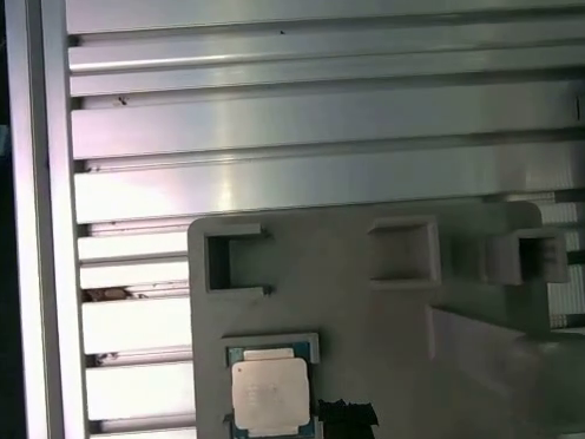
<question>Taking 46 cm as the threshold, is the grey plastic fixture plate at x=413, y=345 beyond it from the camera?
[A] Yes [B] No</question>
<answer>B</answer>
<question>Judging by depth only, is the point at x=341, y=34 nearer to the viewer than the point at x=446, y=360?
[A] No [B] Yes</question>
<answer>A</answer>
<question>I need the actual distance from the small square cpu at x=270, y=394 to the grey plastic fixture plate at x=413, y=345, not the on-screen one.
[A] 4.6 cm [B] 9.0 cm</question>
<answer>B</answer>
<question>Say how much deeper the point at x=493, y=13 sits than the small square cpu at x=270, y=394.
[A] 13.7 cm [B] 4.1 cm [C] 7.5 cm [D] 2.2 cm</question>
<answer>B</answer>
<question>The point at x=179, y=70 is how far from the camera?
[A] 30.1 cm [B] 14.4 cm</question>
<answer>A</answer>
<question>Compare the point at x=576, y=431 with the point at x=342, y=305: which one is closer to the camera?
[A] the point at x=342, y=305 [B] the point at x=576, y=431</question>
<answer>B</answer>
